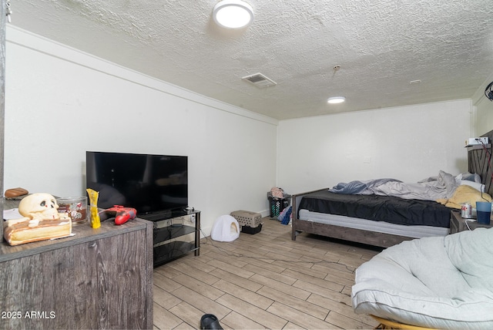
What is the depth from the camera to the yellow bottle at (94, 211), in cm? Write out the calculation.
Opposite edges: (92, 189), (96, 228)
True size parallel to the image plane ≈ 17.3 cm
Apparent size = sqrt((96 - 92)^2 + (228 - 189)^2) = 39 px
Focal length ≈ 220 px
Distance from the camera = focal length * true size / apparent size = 220 * 17.3 / 39 = 97.6 cm
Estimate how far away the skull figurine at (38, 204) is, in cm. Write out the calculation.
Opposite edges: (18, 207), (58, 206)
True size parallel to the image plane ≈ 15.1 cm
Apparent size = sqrt((58 - 18)^2 + (207 - 206)^2) = 40 px
Distance from the camera = focal length * true size / apparent size = 220 * 15.1 / 40 = 83.0 cm
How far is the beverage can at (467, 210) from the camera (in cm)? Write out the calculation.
Opposite edges: (466, 202), (466, 219)
True size parallel to the image plane ≈ 14.9 cm
Apparent size = 219 - 202 = 17 px
Distance from the camera = focal length * true size / apparent size = 220 * 14.9 / 17 = 192.8 cm
